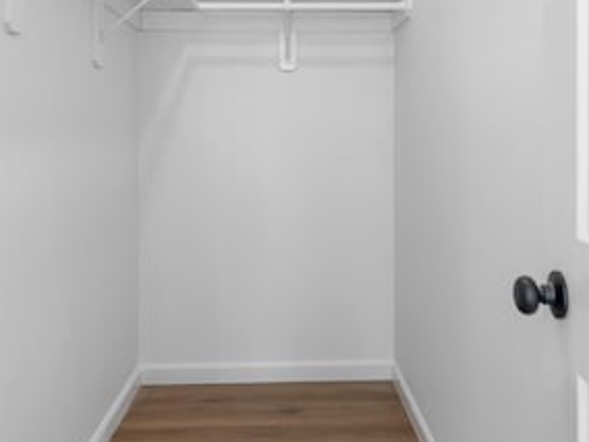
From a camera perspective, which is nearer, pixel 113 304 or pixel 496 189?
pixel 496 189

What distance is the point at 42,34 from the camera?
5.18ft

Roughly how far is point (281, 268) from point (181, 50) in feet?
3.30

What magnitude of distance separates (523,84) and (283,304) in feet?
5.73

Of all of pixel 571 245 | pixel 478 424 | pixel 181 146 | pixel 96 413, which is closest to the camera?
pixel 571 245

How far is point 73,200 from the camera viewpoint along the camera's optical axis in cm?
187

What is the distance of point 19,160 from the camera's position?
1483 millimetres

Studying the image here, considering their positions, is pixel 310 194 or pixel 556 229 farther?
pixel 310 194

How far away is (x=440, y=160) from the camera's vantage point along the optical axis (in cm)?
190

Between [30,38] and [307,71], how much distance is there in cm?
132

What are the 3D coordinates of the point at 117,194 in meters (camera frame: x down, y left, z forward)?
(-0.11, 0.65, 2.35)

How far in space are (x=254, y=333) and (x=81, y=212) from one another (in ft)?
3.54

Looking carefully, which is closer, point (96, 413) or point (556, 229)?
point (556, 229)

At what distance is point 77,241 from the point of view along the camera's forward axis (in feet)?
6.33

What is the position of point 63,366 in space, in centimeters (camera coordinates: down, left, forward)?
(39, 65, 186)

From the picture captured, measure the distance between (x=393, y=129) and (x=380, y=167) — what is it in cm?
17

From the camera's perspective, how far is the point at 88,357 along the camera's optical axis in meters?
2.09

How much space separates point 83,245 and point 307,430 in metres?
1.04

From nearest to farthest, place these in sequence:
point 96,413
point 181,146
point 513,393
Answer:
point 513,393 < point 96,413 < point 181,146

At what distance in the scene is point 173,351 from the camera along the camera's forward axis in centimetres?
280

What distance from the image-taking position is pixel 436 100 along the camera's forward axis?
1916 mm

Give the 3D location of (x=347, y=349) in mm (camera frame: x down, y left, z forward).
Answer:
(534, -228, 2818)

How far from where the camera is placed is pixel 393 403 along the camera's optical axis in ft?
8.54
